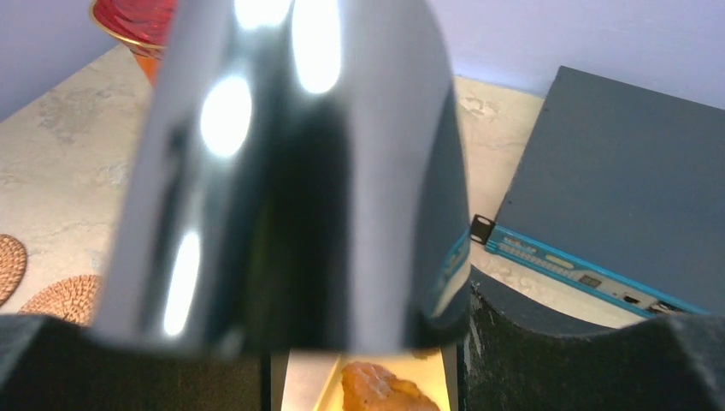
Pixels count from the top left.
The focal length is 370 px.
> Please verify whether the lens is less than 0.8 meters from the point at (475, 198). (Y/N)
Y
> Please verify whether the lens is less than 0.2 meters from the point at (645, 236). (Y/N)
N
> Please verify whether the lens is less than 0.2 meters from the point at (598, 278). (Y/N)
N
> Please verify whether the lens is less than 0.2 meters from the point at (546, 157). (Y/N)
N
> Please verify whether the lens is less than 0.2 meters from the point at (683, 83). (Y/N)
N
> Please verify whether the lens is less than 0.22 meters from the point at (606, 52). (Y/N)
N
